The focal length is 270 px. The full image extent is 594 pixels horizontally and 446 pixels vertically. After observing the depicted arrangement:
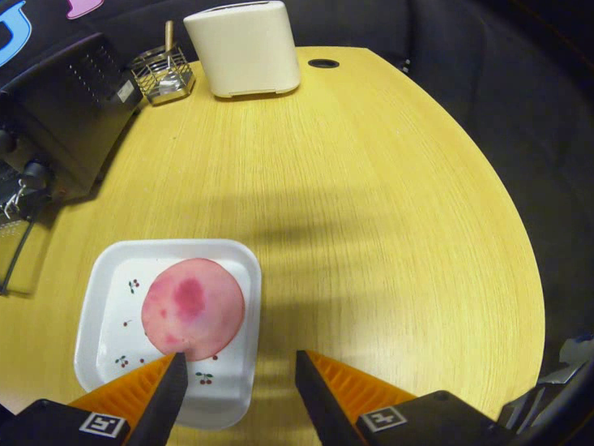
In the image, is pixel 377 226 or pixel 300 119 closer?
pixel 377 226

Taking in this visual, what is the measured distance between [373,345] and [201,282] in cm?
13.6

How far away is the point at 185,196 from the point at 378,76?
36.7 centimetres

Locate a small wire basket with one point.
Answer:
[163,75]

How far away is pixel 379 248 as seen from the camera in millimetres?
195

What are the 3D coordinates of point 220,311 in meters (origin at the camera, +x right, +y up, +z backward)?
(-0.052, -0.072, -0.172)

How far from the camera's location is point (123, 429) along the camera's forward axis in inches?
1.76

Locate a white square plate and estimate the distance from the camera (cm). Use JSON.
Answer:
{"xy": [104, 328], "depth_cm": 16.6}

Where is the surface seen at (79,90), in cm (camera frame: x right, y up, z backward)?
(-23.7, 19.5, -19.4)

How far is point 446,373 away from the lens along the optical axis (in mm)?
140

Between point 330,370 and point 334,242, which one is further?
point 334,242

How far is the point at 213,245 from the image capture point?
0.19 meters

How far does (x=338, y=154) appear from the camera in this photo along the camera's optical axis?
0.25 meters

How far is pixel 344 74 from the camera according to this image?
1.173 ft

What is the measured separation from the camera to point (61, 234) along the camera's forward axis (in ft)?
0.74

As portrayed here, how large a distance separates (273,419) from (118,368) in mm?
132

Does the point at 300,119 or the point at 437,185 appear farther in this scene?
the point at 300,119

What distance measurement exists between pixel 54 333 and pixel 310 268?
10.70 inches

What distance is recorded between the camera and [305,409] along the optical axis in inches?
5.38

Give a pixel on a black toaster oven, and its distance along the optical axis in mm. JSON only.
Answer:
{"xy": [40, 133], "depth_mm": 149}

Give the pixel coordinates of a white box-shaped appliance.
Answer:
[246, 48]
